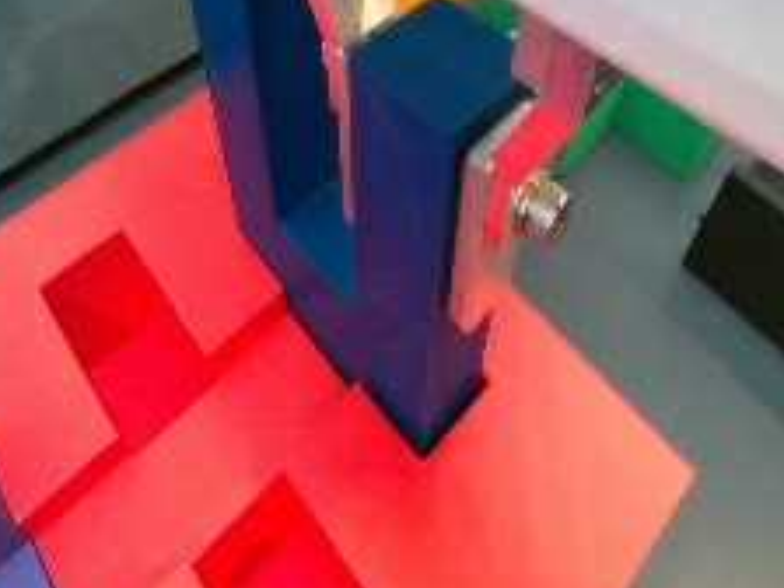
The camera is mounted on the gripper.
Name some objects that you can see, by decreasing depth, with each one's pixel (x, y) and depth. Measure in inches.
- green block: [600, 120]; 12.3 in
- green block: [656, 124]; 12.2 in

